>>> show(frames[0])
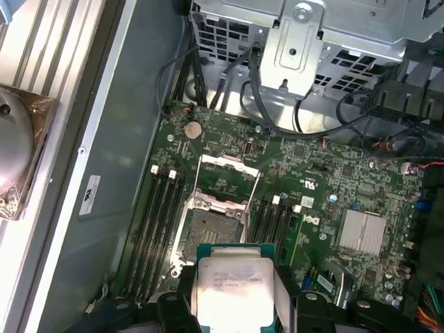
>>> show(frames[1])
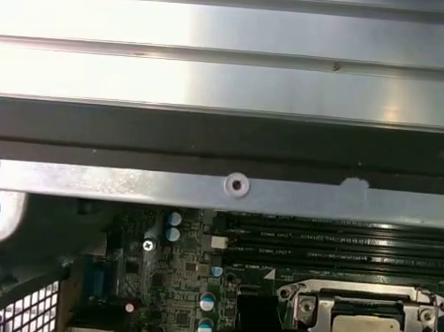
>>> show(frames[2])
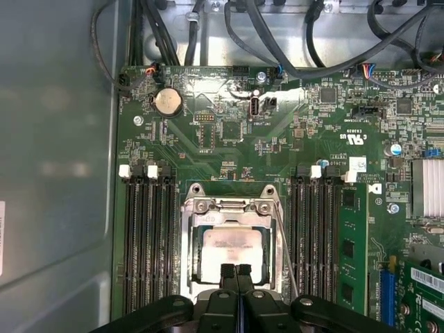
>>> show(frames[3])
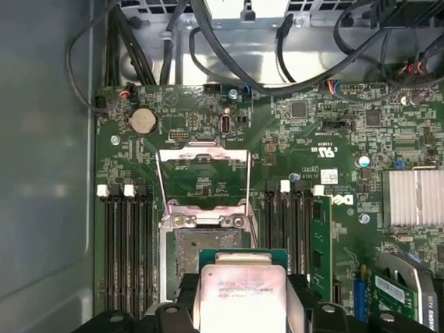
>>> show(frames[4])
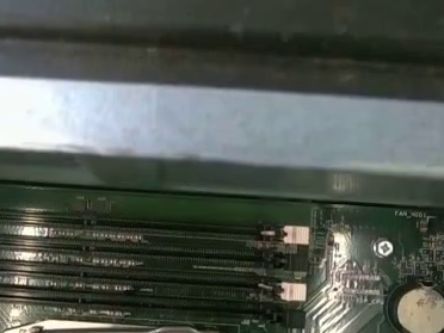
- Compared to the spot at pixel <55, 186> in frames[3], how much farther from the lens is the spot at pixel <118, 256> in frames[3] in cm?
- Around 4.4 cm.
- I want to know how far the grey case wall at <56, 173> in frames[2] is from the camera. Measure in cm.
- Around 14.4 cm.
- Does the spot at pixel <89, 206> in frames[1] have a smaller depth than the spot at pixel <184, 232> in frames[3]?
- Yes.
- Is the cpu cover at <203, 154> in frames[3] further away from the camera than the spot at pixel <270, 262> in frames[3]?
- Yes.
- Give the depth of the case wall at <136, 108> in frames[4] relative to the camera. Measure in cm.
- Around 4.2 cm.
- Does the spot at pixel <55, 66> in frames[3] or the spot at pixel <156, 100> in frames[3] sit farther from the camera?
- The spot at pixel <156, 100> in frames[3].
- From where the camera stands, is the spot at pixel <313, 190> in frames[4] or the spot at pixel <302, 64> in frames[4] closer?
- The spot at pixel <302, 64> in frames[4].
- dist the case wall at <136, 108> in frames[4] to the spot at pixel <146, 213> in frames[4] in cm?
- Around 14.7 cm.
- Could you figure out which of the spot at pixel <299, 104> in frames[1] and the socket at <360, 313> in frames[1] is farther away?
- The spot at pixel <299, 104> in frames[1].
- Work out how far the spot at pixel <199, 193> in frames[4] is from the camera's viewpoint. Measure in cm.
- Around 18.9 cm.
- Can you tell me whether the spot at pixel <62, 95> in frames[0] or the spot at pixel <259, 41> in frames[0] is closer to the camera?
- The spot at pixel <259, 41> in frames[0].
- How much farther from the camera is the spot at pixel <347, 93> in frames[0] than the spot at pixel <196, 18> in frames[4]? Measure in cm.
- 28.2 cm.
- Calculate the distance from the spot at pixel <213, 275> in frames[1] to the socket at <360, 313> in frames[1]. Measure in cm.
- Around 8.7 cm.
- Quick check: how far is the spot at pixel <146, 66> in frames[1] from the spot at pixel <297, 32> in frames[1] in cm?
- Around 10.4 cm.
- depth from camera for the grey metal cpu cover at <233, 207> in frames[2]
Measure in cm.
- Around 20.2 cm.
